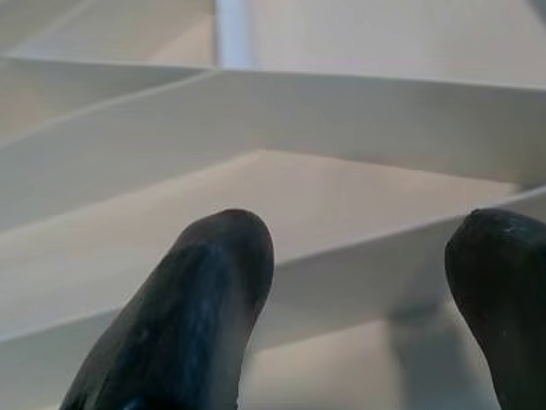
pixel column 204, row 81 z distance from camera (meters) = 0.153
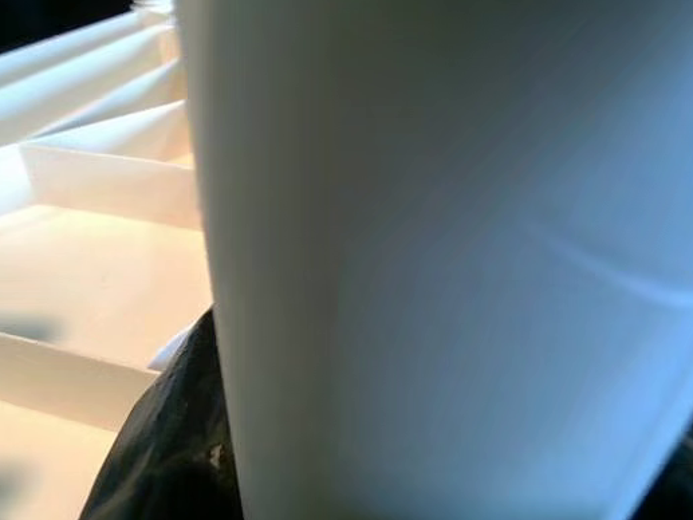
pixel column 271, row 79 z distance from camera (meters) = 0.049
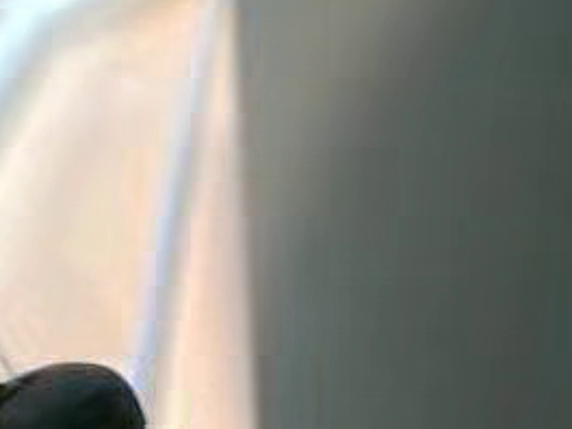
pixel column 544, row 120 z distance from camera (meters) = 0.045
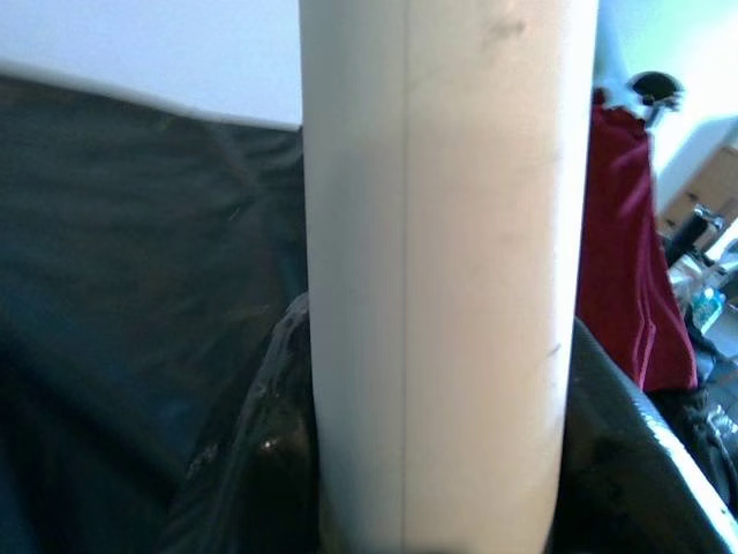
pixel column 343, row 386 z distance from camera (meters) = 0.058
